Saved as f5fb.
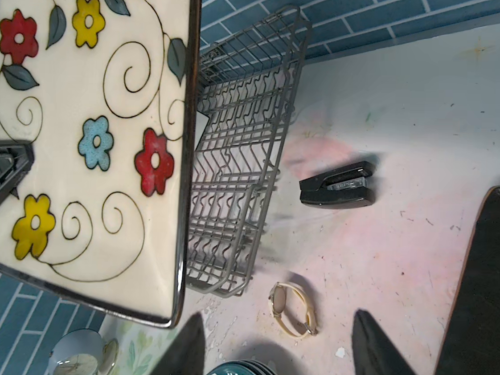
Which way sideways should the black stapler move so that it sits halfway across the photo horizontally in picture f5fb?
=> Left.
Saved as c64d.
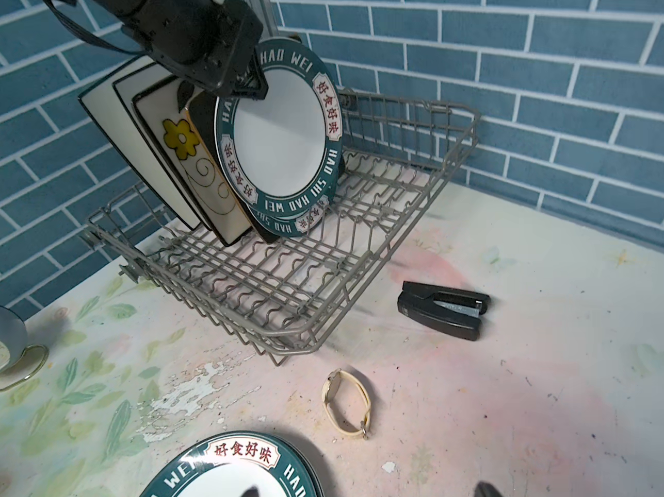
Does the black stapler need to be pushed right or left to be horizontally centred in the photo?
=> Left.
